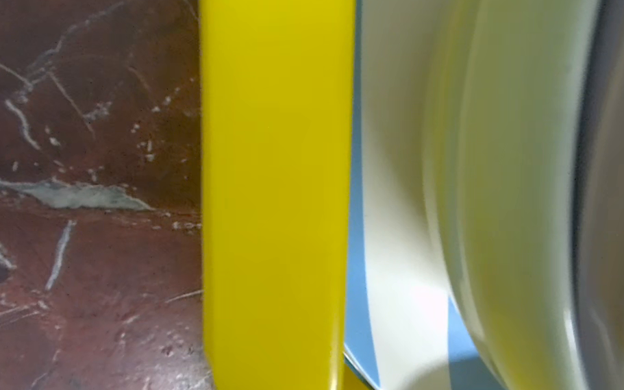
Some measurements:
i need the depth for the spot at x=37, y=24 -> I'd estimate 13.4cm.
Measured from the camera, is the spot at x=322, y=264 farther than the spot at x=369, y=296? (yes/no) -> No
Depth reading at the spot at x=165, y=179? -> 15.1cm or so.
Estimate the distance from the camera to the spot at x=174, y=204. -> Around 15.3cm.
